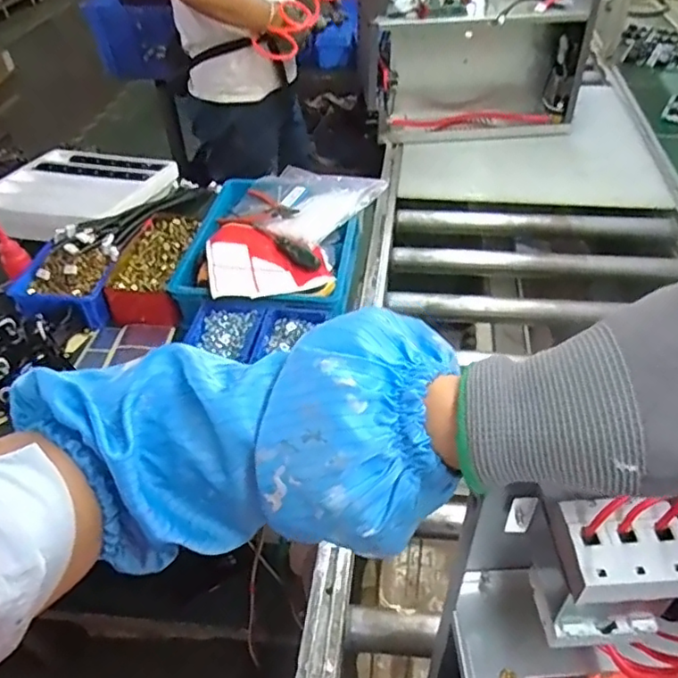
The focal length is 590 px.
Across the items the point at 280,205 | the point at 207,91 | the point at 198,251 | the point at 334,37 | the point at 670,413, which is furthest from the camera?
the point at 334,37

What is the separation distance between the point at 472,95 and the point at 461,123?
0.159 m

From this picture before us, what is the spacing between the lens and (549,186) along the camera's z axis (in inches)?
56.02

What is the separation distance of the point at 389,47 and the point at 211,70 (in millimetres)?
443

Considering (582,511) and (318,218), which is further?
(318,218)

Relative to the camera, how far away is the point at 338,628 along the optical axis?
0.648m

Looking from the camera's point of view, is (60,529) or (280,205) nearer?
(60,529)

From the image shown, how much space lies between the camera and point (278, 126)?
1.676 m

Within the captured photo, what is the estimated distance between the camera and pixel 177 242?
1116 millimetres

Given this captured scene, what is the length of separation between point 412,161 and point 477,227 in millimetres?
296

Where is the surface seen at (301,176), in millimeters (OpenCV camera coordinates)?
(-73, -323, 1206)

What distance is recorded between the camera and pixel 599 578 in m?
0.260

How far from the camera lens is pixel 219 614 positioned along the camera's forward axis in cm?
110.4

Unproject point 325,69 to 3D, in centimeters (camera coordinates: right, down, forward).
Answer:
(-4.2, -82.8, 187.7)

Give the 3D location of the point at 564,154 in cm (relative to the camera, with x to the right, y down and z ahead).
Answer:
(55.5, -45.1, 147.8)

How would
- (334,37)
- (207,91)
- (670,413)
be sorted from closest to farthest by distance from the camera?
(670,413) < (207,91) < (334,37)

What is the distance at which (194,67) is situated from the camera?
59.27 inches

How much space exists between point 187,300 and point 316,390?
741 millimetres

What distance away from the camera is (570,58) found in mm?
1481

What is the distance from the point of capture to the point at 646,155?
1423 millimetres

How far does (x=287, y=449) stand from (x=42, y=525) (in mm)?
99

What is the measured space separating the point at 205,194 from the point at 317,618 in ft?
2.961

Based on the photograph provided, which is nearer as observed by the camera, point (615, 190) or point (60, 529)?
point (60, 529)
